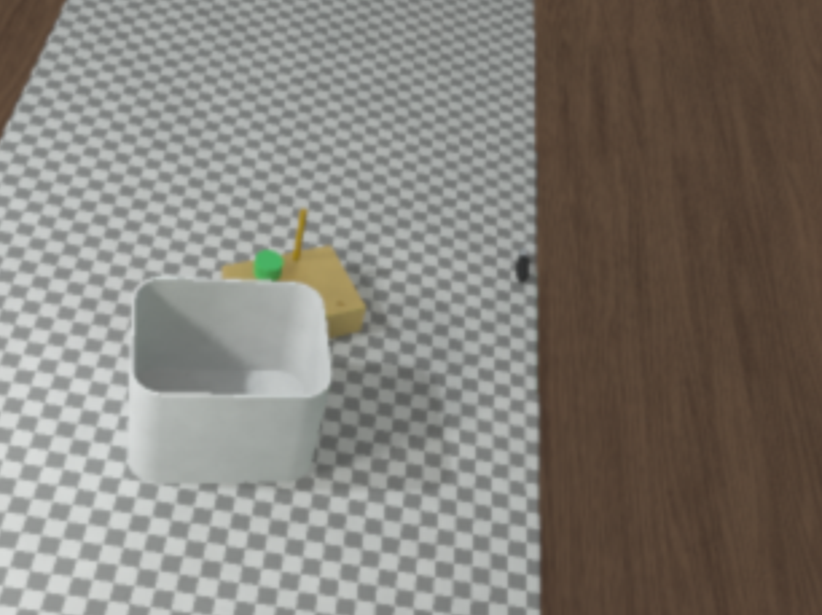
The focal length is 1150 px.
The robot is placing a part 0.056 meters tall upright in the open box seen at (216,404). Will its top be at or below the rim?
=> Yes
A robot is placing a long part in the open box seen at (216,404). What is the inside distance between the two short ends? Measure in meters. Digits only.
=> 0.157
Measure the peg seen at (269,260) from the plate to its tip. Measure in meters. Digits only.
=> 0.017
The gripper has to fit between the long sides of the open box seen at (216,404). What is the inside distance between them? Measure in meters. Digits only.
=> 0.123
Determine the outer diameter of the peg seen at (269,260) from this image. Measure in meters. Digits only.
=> 0.028
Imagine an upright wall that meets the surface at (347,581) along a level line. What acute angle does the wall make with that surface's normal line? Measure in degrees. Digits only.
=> 0
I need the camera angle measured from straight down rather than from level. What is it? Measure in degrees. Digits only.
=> 44
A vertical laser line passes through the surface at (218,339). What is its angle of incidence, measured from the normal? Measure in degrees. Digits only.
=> 90
